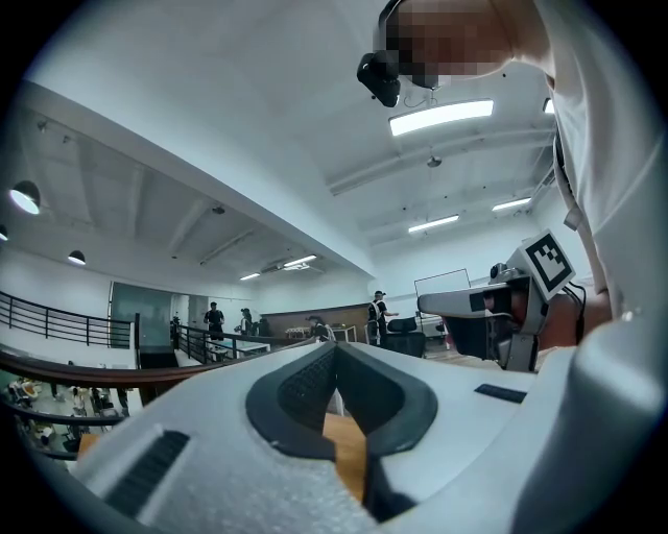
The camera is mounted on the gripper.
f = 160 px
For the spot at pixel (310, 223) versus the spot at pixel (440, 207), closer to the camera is the spot at pixel (310, 223).
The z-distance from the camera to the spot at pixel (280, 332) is 6.03 metres.
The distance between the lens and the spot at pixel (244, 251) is 5.00 metres.
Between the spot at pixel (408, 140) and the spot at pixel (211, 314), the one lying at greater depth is the spot at pixel (211, 314).
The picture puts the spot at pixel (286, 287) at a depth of 6.53 metres.
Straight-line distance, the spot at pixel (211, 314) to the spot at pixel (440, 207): 7.47 metres.
